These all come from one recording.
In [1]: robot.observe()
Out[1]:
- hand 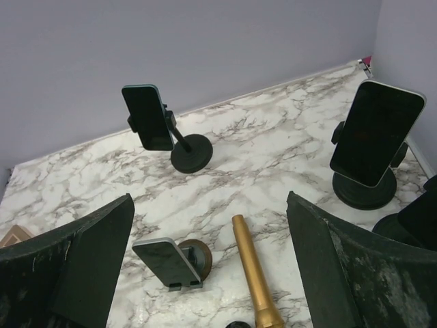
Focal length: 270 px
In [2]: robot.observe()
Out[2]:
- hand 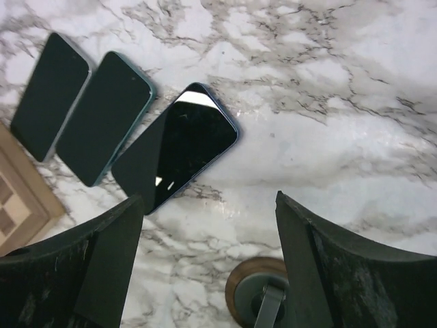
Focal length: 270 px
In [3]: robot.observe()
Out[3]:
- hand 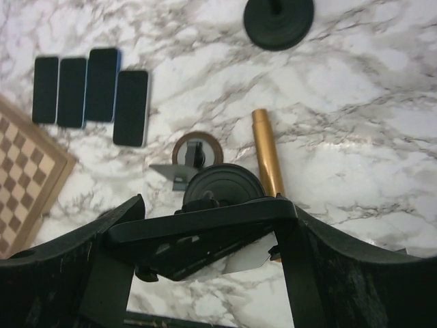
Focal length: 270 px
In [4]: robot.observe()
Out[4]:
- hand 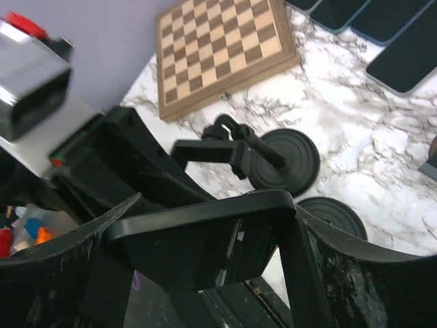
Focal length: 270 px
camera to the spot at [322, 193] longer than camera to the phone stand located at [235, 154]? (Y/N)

Y.

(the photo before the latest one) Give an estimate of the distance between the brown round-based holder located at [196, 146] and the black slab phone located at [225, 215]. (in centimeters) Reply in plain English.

It's about 34.6 cm.

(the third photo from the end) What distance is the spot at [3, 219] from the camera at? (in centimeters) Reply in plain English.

The camera is 34.2 cm from the spot at [3, 219].

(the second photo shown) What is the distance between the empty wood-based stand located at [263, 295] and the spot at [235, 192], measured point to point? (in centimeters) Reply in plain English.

About 10.3 cm apart.

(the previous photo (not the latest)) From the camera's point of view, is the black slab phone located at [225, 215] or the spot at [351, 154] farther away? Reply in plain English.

The spot at [351, 154] is more distant.

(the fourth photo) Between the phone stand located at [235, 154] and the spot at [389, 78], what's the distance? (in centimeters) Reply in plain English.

Straight line: 28.1 cm.

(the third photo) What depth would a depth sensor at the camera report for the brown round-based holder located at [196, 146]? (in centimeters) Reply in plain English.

44.7 cm, roughly.

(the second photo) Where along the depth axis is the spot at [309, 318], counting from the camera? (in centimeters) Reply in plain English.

About 9.4 cm.

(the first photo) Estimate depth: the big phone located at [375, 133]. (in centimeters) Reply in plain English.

Close to 33.0 cm.

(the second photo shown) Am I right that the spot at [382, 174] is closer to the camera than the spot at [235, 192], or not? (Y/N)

Y.

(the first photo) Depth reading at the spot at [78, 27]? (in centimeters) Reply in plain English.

Estimated at 55.4 cm.

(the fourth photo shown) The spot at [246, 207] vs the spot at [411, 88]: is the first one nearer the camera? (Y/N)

Y.

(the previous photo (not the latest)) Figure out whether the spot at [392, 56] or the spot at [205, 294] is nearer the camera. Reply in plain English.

Going with the spot at [392, 56].

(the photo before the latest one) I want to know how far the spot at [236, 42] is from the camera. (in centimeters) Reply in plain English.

45.3 cm or so.

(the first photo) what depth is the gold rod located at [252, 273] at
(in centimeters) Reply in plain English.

That's 47.5 cm.

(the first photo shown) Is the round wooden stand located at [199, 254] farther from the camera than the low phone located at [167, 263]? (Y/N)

Y.

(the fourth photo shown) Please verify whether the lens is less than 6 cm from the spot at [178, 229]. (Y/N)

N.

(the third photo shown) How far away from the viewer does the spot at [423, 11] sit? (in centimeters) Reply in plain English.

Approximately 37.5 cm.

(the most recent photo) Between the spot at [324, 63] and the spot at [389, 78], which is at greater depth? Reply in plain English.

The spot at [324, 63] is deeper.

